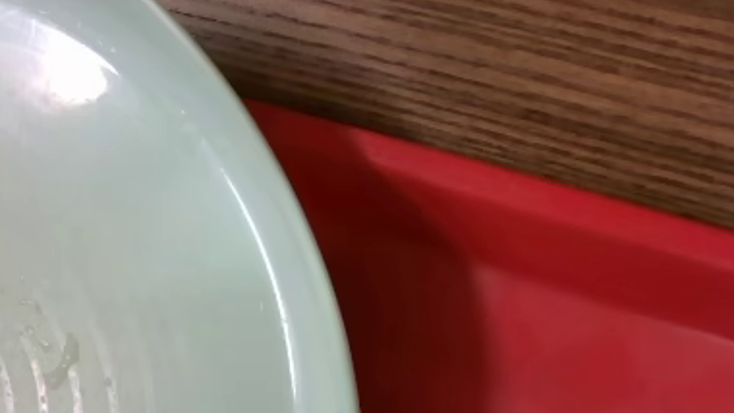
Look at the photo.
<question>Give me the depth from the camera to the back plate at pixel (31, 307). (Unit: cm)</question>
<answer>about 11.9 cm</answer>
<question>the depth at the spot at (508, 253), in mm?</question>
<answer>about 103 mm</answer>
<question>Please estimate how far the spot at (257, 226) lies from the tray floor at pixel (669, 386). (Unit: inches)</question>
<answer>about 2.9 in</answer>
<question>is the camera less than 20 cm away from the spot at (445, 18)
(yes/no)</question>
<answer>yes</answer>
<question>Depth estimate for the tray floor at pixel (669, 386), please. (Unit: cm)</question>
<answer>about 10.1 cm</answer>
